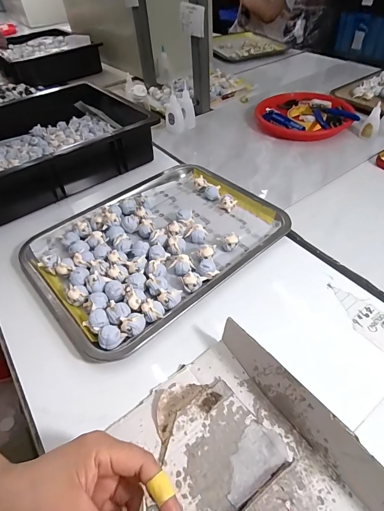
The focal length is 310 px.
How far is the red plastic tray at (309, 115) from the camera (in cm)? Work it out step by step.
Edge pixels: (255, 116), (359, 116)
Real size ≈ 24.2 cm
Size in pixels = 359 - 255 = 104 px
Depth = focal length · real size / size in pixels = 310 · 24.2 / 104 = 72.1 cm
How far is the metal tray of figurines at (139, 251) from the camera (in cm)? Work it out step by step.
Edge pixels: (76, 350), (281, 209)
Real size ≈ 36.8 cm
Size in pixels = √((281 - 76)² + (350 - 209)²) = 249 px
Depth = focal length · real size / size in pixels = 310 · 36.8 / 249 = 45.8 cm
